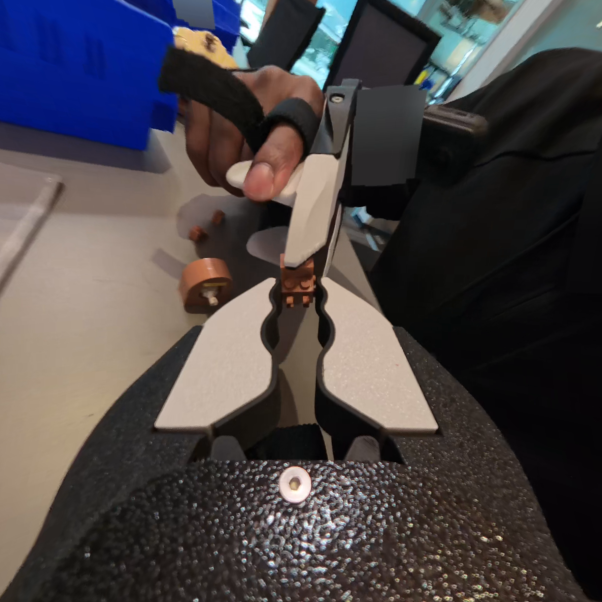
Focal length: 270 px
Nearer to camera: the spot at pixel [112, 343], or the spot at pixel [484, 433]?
the spot at pixel [484, 433]
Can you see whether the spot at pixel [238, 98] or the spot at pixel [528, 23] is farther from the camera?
the spot at pixel [528, 23]
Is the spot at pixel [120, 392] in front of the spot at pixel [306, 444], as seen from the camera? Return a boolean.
true
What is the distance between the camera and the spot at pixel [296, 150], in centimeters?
around 13.2 centimeters
